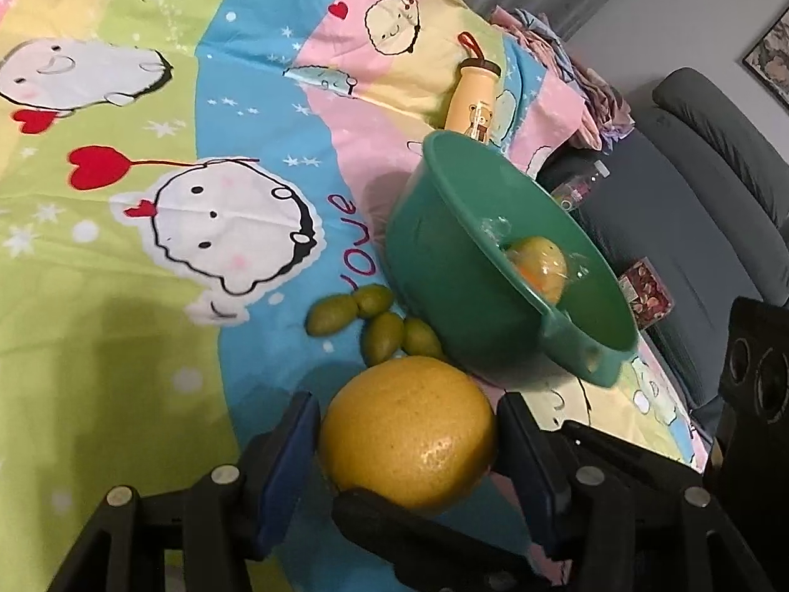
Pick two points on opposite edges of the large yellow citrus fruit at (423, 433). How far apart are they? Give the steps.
True span ≈ 5.1 cm
Edges: (328, 407), (494, 453)
Span in pixels = √((494 − 328)² + (453 − 407)²) = 172 px
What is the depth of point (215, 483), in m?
0.070
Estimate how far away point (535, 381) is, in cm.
21.2
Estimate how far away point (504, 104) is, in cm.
62.0
